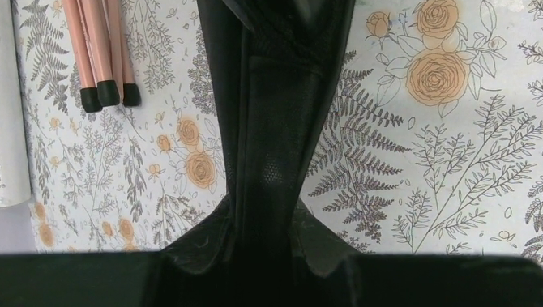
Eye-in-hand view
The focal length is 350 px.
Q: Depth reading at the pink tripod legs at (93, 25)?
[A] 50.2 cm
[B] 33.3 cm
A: B
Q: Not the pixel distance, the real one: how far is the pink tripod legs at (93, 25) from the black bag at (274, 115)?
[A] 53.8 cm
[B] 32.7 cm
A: B
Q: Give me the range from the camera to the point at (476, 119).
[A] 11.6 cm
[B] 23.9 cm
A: B
